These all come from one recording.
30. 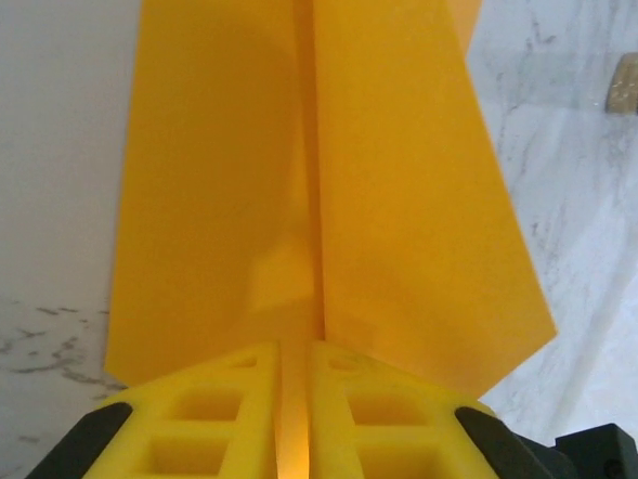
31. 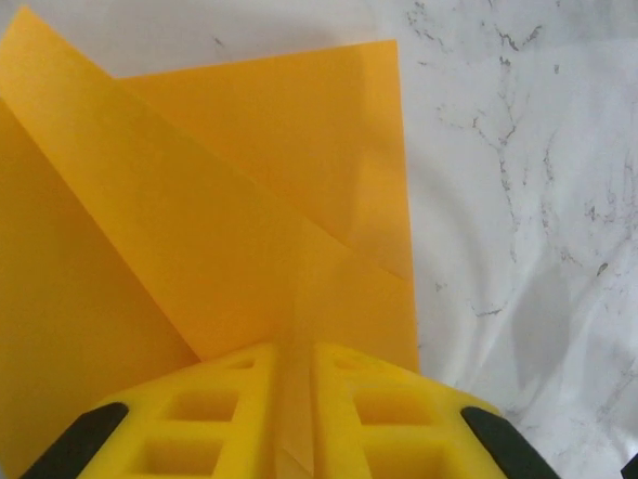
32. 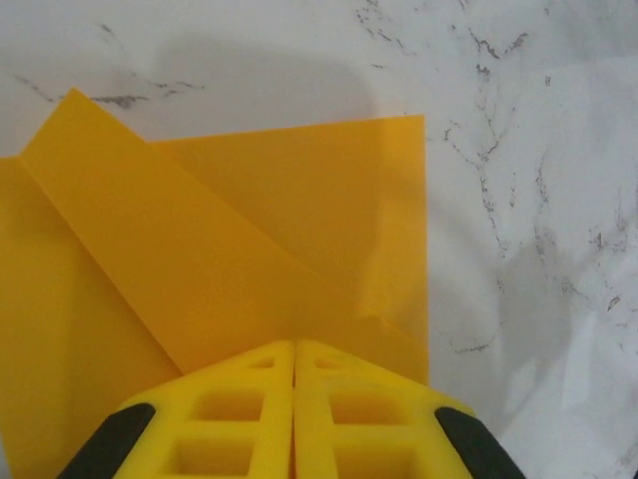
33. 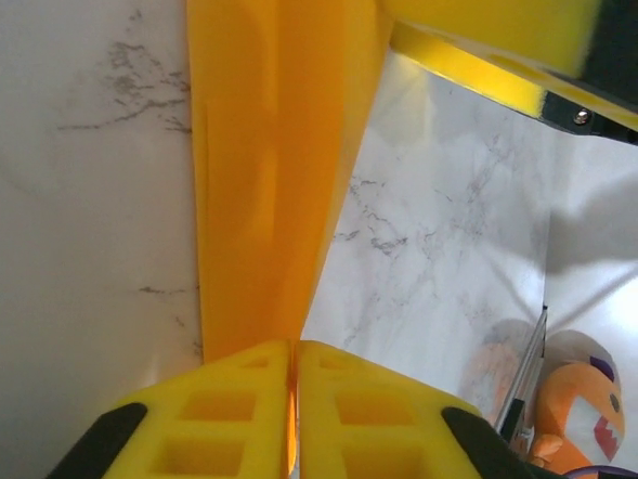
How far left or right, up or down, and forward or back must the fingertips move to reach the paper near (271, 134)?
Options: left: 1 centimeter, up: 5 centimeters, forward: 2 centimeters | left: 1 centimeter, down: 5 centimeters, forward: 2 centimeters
left: 1 centimeter, up: 5 centimeters, forward: 2 centimeters
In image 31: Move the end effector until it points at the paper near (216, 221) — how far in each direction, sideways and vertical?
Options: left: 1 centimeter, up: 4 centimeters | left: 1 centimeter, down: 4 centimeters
left: 1 centimeter, up: 4 centimeters
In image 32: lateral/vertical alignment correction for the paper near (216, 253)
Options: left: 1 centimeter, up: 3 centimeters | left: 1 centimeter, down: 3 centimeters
left: 1 centimeter, up: 3 centimeters
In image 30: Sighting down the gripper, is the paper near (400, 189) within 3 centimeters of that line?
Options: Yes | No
No
